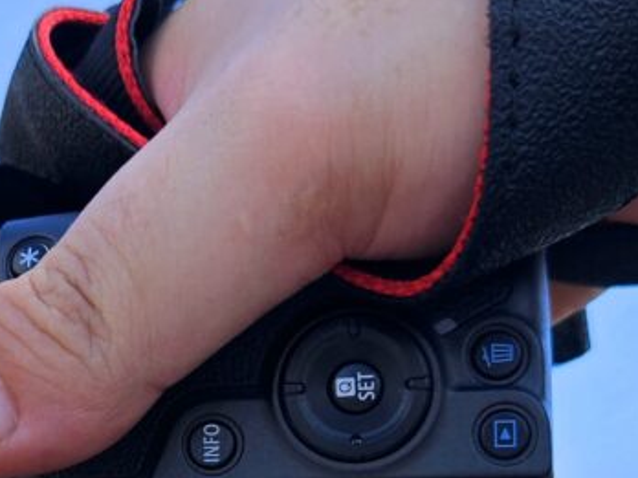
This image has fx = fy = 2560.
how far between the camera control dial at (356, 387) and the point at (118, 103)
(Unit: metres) 0.05 metres
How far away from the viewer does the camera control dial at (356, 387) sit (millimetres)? 297 millimetres
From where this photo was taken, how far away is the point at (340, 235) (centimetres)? 28 centimetres
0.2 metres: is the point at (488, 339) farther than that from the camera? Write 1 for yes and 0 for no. 1
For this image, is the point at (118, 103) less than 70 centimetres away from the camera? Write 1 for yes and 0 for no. 1
